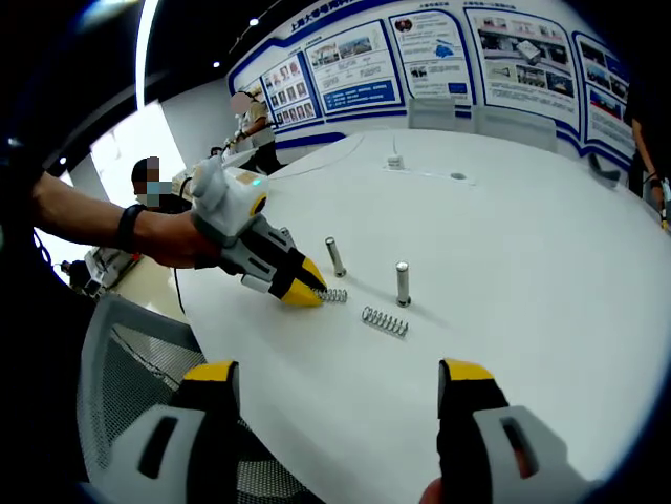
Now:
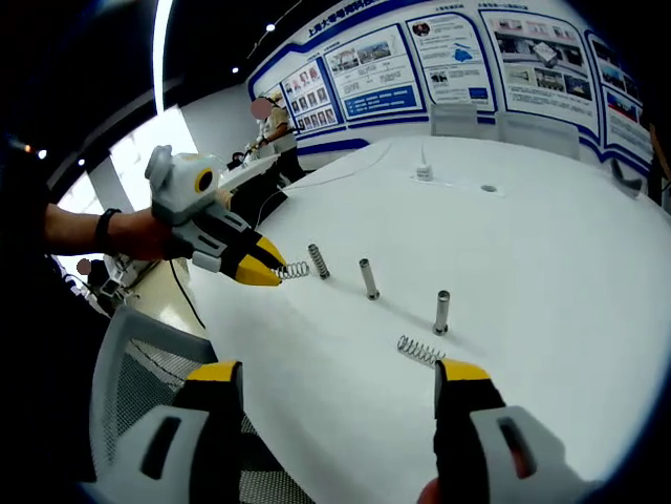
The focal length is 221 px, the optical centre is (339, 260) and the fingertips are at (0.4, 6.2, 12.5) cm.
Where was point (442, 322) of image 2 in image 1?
[405, 295]
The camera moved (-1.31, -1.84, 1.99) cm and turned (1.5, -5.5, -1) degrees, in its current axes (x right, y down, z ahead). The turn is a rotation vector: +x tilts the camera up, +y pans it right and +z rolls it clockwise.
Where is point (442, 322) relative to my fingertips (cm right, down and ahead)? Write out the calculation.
Match in image 1: (405, 295)
Lens distortion: too large to triangulate
Estimated depth ~ 19.8 cm
Right of the camera ~ 10.3 cm
Down from the camera ~ 6.3 cm
Offset = (right, down, depth) - fingertips = (10.3, 6.3, 19.8) - (0.4, 6.2, 12.5) = (9.9, 0.1, 7.3) cm
Would the fingertips close on that exact spot? no
